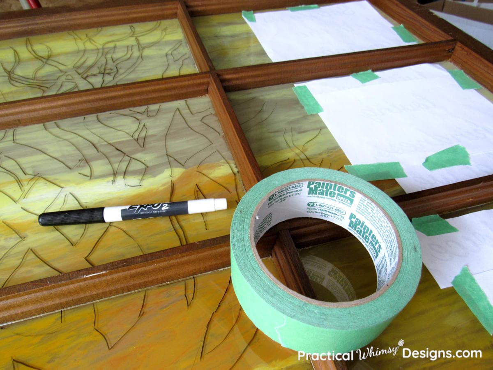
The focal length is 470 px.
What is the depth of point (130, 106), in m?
0.372
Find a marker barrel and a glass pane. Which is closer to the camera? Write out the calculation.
Marker barrel: at (130, 212), depth ≈ 29.9 cm
Glass pane: at (288, 133), depth ≈ 36.3 cm
Depths: 29.9 < 36.3
Closer: marker barrel
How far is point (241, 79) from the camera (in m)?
0.388
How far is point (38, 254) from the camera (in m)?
0.286
